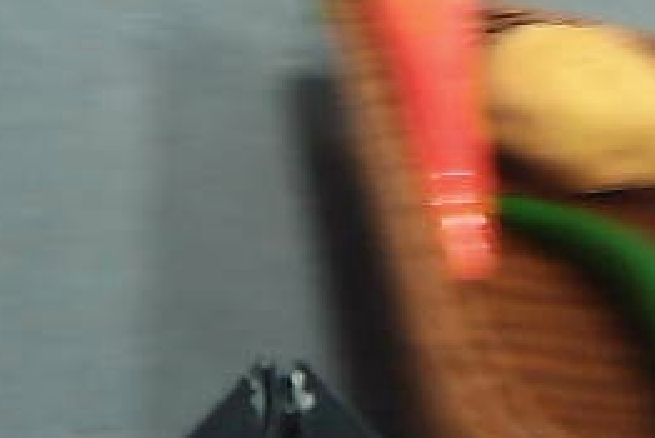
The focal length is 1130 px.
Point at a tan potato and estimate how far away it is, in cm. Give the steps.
Pixel: (593, 106)
Opposite edges: (597, 26), (597, 188)
Apparent span = 188 − 26 = 162 px
Physical span ≈ 6.5 cm
Distance from the camera = focal length × physical span / apparent span = 1130 × 6.5 / 162 = 45.3 cm
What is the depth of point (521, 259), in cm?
40.9
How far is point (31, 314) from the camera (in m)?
0.328
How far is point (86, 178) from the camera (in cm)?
39.5
